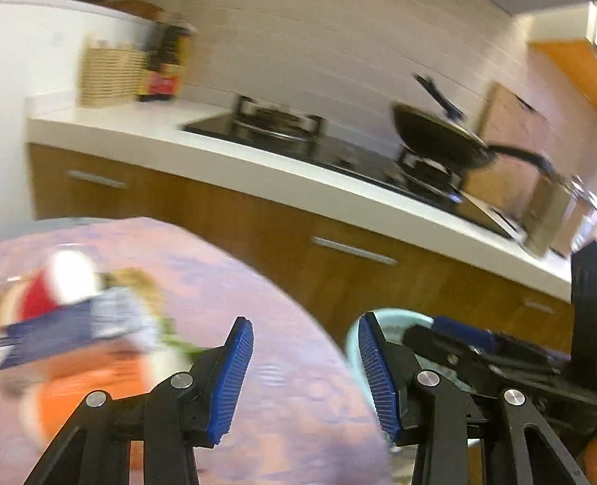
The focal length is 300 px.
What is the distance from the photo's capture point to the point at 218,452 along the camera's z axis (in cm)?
17.3

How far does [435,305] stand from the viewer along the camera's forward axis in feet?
1.767

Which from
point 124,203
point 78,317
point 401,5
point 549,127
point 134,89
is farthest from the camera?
point 549,127

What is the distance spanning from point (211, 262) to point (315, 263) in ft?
0.653

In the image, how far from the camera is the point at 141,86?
0.645 m

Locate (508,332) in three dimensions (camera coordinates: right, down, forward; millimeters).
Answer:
(512, 218, 573)

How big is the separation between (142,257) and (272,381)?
8.33 inches

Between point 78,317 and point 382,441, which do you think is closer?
point 78,317

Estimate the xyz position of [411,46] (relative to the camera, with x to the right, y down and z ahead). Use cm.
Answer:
(36.3, -65.0, 77.4)

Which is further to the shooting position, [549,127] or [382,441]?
[549,127]

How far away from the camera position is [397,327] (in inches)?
19.46

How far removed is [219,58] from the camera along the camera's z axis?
826mm

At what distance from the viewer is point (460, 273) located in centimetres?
49.8

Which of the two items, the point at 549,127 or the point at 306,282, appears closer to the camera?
the point at 306,282

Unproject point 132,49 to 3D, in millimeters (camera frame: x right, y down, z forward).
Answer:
(-417, -483, 540)

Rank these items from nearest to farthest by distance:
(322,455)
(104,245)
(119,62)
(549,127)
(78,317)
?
(78,317) → (322,455) → (104,245) → (119,62) → (549,127)

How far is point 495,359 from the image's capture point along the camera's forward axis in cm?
12.2

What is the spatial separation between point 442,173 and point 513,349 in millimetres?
611

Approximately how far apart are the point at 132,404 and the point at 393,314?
0.469 meters

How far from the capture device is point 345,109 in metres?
0.899

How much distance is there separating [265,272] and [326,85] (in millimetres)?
675

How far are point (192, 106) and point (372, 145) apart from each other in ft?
1.935

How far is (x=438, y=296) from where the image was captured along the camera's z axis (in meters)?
0.527
